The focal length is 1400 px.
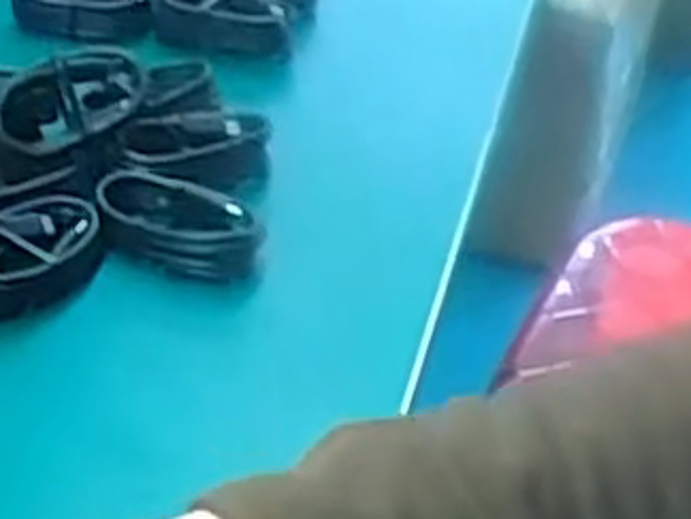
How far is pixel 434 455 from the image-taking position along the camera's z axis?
296 mm

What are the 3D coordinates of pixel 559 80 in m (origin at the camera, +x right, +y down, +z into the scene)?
(0.247, -0.206, 1.670)

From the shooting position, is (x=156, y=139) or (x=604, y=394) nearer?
(x=604, y=394)

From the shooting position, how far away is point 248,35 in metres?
0.693

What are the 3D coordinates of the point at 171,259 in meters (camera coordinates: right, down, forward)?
(-0.070, 0.000, 0.564)

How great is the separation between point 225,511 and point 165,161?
349 mm

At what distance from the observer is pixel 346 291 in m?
1.305

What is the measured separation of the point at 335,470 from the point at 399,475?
14 millimetres

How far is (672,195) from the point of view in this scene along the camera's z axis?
2.441 metres

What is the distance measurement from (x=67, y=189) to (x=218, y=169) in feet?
0.224

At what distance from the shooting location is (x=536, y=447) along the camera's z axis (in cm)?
30.7

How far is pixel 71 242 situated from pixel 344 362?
0.823 meters

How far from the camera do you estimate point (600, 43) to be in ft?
5.589

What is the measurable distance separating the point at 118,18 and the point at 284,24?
83 millimetres

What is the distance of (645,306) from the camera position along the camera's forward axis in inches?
40.40

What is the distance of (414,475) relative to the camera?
0.287 meters

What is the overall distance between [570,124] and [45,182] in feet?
4.057

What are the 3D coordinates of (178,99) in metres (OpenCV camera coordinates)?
(-0.076, -0.072, 0.637)

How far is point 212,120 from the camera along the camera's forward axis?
63.6 cm
